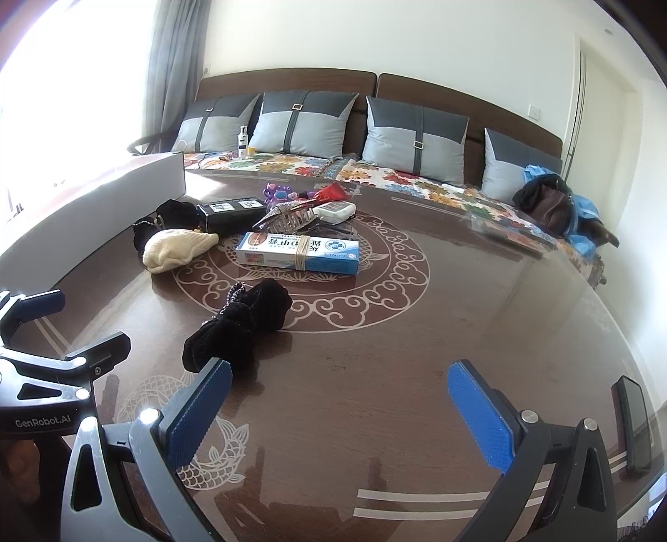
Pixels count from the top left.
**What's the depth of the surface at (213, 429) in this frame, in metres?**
Maybe 0.14 m.

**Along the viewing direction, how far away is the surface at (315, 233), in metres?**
The camera is 0.37 m from the surface at (315, 233).

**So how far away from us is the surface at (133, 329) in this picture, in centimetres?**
The surface at (133, 329) sits about 19 cm away.

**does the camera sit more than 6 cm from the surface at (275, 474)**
yep

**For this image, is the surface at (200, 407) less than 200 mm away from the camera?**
yep

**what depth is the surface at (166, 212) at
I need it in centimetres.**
30 cm.

